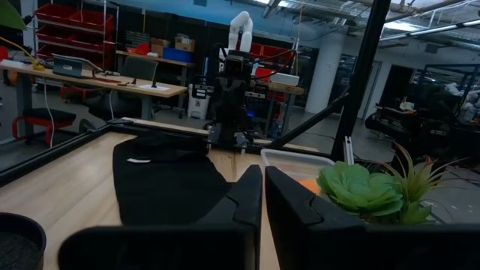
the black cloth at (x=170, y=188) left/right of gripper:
left
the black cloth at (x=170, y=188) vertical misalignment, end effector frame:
down 20.4 cm
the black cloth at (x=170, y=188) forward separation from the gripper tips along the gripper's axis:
32.0 cm
